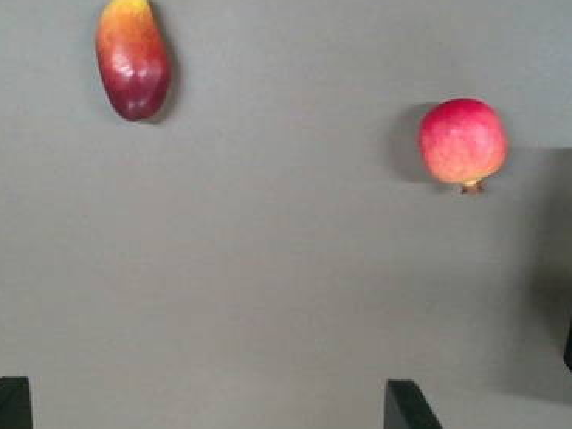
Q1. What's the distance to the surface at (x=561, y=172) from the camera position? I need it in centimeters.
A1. That's 59.5 centimeters.

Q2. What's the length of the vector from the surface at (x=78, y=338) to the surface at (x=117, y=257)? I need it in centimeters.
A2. Straight line: 10.3 centimeters.

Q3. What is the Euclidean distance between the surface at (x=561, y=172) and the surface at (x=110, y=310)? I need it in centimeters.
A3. Around 48.1 centimeters.

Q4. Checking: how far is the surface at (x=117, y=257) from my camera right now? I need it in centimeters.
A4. 63.6 centimeters.

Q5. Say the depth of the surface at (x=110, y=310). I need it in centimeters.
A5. The surface at (x=110, y=310) sits about 64.6 centimeters away.

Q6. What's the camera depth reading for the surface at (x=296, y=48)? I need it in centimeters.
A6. Roughly 59.0 centimeters.

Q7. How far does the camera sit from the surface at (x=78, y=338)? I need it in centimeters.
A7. Roughly 65.3 centimeters from the viewpoint.

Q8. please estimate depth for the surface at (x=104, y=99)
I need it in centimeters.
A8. The depth is 60.9 centimeters.

